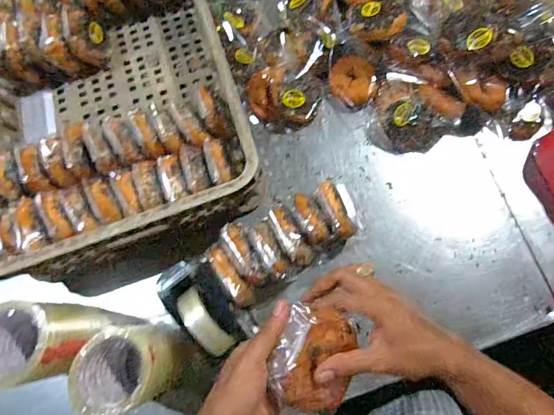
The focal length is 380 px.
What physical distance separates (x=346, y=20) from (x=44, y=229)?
598mm

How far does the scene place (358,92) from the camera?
0.685 m

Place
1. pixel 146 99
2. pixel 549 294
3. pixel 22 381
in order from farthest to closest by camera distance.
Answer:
pixel 146 99 → pixel 549 294 → pixel 22 381

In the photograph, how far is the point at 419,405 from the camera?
2.185 feet

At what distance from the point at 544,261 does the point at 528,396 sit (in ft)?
1.109

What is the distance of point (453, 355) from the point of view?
364mm

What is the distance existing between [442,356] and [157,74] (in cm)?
69.8

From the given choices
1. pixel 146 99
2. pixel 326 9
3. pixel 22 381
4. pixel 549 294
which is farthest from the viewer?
pixel 146 99

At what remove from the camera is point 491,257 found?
611 millimetres

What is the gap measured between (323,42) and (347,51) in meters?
0.048

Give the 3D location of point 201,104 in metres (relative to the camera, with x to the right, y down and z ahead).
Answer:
(-0.122, -0.173, 0.627)

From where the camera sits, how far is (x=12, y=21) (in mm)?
713

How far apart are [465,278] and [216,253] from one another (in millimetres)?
407

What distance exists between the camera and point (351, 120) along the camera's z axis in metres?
0.695

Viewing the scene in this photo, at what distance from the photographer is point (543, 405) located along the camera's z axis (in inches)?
14.17

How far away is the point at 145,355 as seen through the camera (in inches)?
20.87

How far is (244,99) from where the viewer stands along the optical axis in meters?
0.720

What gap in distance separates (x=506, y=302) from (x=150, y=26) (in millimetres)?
859

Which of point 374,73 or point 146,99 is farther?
point 146,99

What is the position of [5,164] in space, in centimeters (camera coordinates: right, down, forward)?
(-41.5, -7.4, 64.5)

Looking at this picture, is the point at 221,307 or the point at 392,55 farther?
the point at 392,55

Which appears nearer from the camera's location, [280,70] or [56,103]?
[280,70]

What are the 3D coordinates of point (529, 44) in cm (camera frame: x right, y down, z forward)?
(43.3, -27.8, 56.5)
